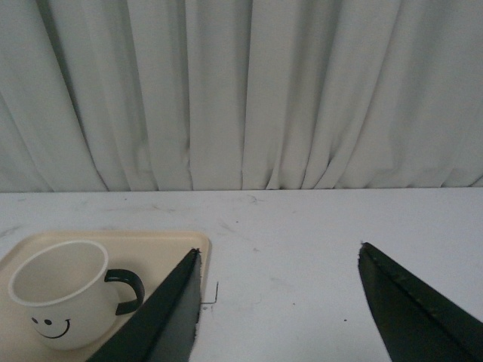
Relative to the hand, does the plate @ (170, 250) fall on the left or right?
Left.
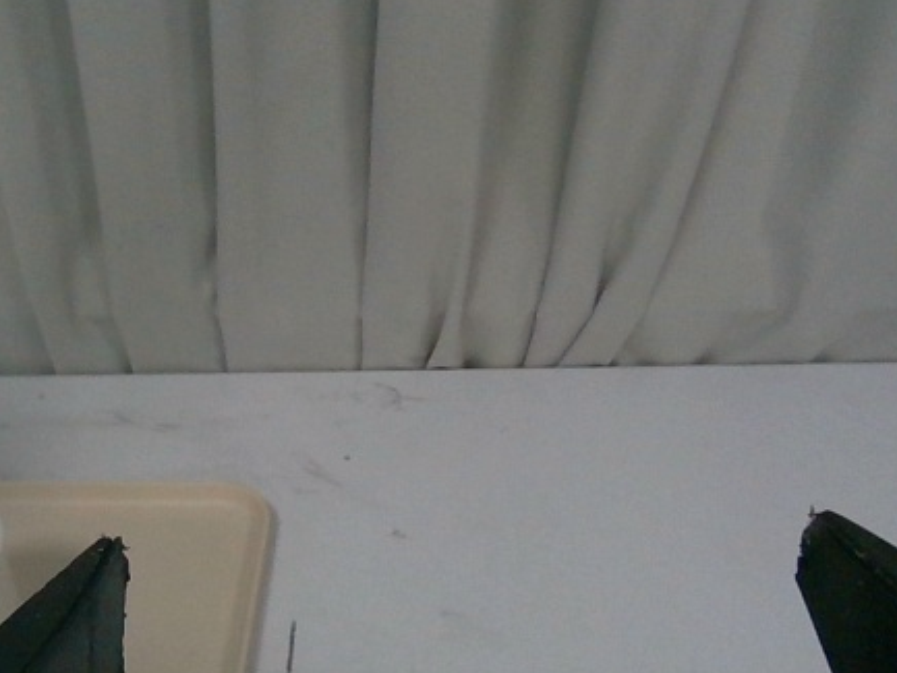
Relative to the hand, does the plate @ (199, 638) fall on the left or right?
Left.
